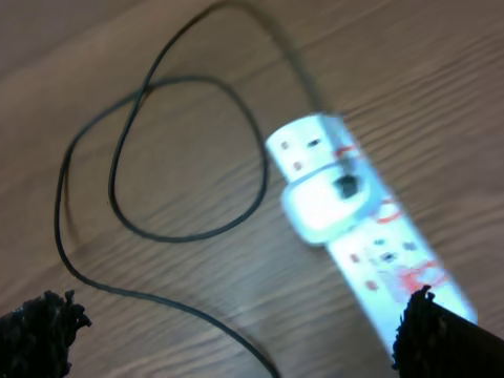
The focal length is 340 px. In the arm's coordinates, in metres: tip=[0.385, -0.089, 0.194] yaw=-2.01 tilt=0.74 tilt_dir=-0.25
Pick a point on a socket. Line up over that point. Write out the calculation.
Socket: at (376, 244)
Going straight down, the gripper lands at: (281, 298)
Offset right in the picture ≈ 0.074 m
Offset up in the picture ≈ 0.040 m
Picture right, in the arm's axes = (cos(yaw), sin(yaw)) = (cos(-2.01), sin(-2.01)) = (-0.425, -0.905)
Picture up, in the arm's axes = (-sin(yaw), cos(yaw)) = (0.905, -0.425)
Move = offset right × picture right + offset up × picture up = 0.074 × (-0.425, -0.905) + 0.040 × (0.905, -0.425) = (0.005, -0.084) m
New position = tip + move = (0.385, -0.089) + (0.005, -0.084) = (0.390, -0.173) m
Distance to move = √(0.005² + (-0.084)²) = 0.084 m
Lined up already (within 0.02 m)? 0.084 ≥ 0.02, so no
